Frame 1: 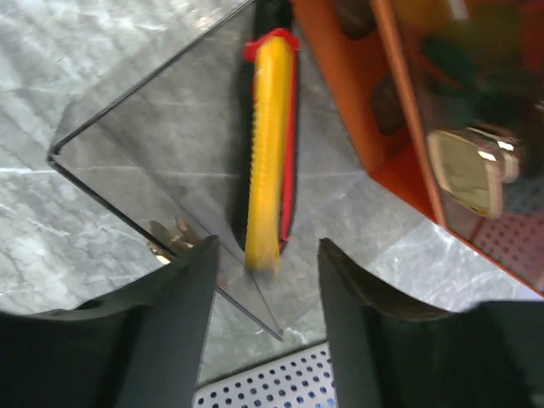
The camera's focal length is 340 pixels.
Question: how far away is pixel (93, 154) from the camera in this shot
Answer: 17.1 cm

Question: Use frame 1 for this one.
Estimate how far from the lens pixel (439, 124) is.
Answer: 13.7 cm

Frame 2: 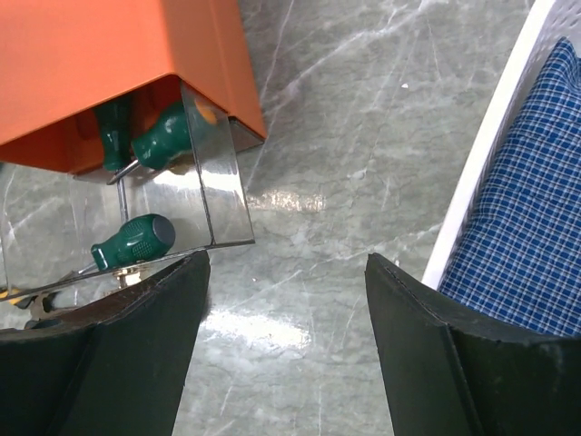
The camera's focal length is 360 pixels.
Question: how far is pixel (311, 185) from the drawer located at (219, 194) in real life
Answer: 12.3 cm

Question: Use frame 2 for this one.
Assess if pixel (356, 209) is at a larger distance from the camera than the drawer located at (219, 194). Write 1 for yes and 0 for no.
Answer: 1

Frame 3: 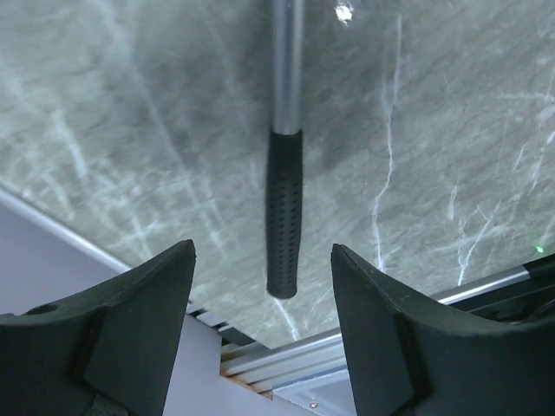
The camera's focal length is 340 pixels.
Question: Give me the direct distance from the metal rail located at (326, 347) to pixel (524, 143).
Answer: 22.9 cm

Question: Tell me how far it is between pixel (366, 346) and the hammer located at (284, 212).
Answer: 9.2 cm

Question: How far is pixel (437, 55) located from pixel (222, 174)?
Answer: 11.1 cm

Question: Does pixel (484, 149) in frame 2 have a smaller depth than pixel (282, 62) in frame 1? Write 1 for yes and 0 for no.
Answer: 0

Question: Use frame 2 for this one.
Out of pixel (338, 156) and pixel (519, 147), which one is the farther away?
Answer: pixel (338, 156)

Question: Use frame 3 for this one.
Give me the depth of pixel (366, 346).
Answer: 9.3 cm

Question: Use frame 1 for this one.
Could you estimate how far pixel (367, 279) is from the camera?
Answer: 9.4 cm

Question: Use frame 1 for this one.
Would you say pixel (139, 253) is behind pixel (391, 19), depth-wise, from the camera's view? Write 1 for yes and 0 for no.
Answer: 1

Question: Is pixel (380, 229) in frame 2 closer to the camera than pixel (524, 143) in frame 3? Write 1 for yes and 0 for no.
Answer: 0

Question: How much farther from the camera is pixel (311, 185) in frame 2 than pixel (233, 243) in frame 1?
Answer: 8.5 cm

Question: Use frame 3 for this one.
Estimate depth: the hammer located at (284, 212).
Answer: 17.5 cm

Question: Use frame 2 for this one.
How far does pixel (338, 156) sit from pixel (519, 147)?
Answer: 14.0 cm

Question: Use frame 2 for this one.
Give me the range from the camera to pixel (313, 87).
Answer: 32.9 cm

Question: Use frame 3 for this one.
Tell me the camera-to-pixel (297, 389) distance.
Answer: 37.8 cm

